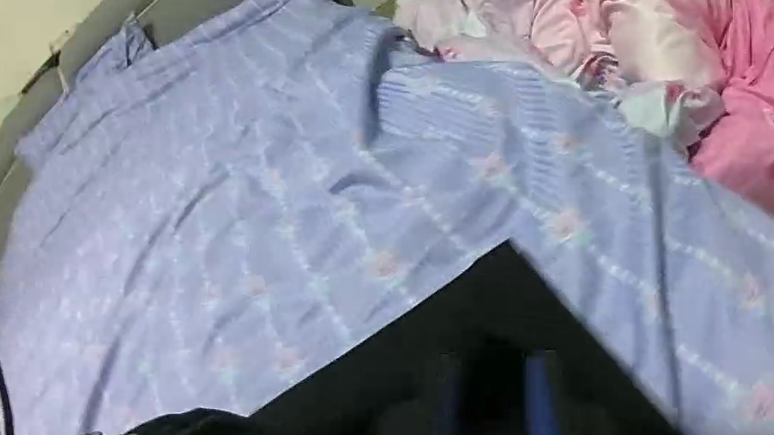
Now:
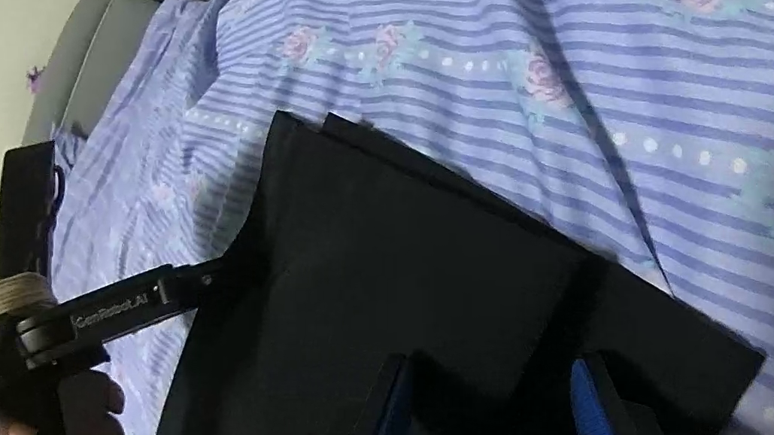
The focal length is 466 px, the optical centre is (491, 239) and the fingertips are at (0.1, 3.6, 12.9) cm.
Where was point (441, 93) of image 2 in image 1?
[594, 277]
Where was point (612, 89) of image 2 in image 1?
[686, 324]
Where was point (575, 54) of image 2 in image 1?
[675, 296]
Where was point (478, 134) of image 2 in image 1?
[609, 313]
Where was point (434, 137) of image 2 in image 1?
[583, 300]
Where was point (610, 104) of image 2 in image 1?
[682, 332]
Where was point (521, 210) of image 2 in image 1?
[618, 362]
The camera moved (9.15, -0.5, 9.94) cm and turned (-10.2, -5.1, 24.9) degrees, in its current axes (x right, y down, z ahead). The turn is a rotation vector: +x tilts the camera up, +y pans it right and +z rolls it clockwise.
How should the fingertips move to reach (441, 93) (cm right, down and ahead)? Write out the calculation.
In image 1: (594, 277)
Lens distortion: small
Without the rotation = (594, 277) rotated by (10.2, 5.1, -24.9) degrees = (627, 138)
Disparity in x = 627 − 441 = 186 px
Pixels from centre = 627 − 491 = 136 px
Depth = (focal length × move right − pixels from centre × move ahead) / disparity = (466 × 9.15 − 136 × 9.94) / 186 = (4263.9 − 1351.84) / 186 = 2912.06 / 186 = 15.7 cm
Right of the camera ≈ -1.7 cm
Down from the camera ≈ -5.1 cm
Offset = (right, down, depth) − fingertips = (-1.7, -5.1, 15.7) − (0.1, 3.6, 12.9) = (-1.8, -8.7, 2.8) cm
Would the fingertips close on that exact spot? no
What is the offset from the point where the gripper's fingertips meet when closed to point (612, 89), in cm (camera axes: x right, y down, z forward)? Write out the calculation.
In image 1: (686, 324)
Lens distortion: too large to triangulate
Estimated depth ≈ 11.5 cm
Right of the camera ≈ 3.2 cm
Down from the camera ≈ -4.0 cm
Offset = (right, down, depth) − fingertips = (3.2, -4.0, 11.5) − (0.1, 3.6, 12.9) = (3.1, -7.6, -1.4) cm
Would the fingertips close on that exact spot? no
